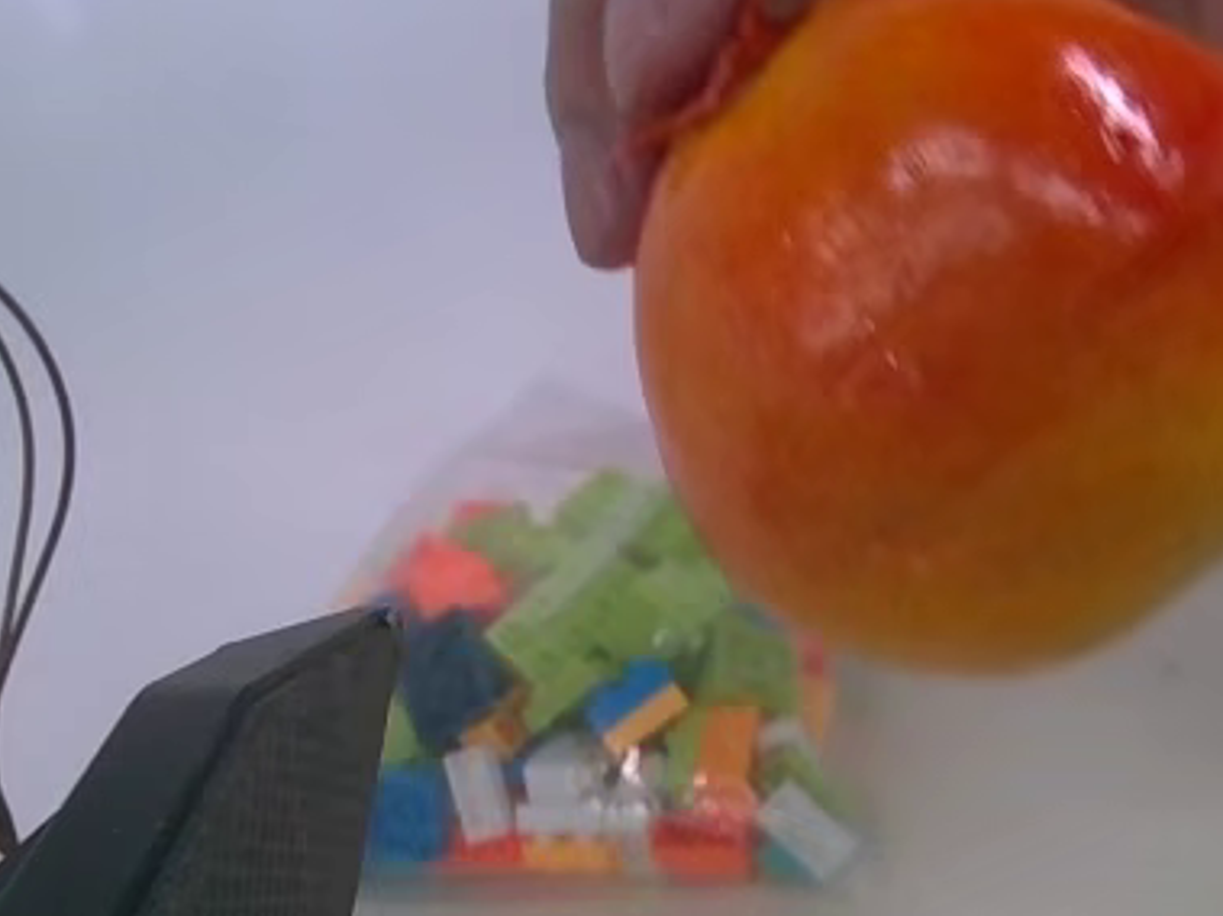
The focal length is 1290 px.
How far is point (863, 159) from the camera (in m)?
0.102
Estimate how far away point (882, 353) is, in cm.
10.3
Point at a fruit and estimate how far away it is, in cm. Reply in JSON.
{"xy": [995, 314], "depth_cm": 10.0}
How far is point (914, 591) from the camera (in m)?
0.113
